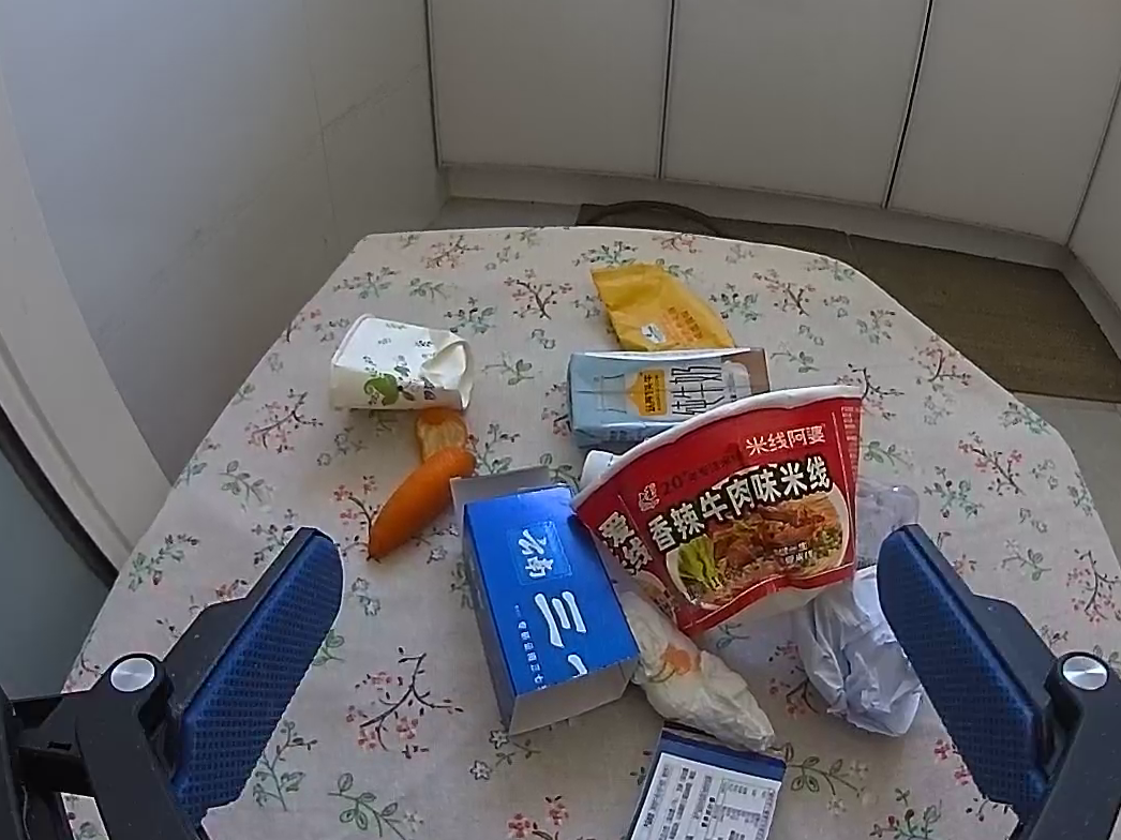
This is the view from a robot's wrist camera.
Determine whether the red noodle cup is wider than 1 inch. (yes/no)

Yes.

Please estimate the real-world length of the red noodle cup, taking its longest visible dimension.

4.9 inches.

Where along the depth axis is the red noodle cup, counting from the camera?

10.7 inches.

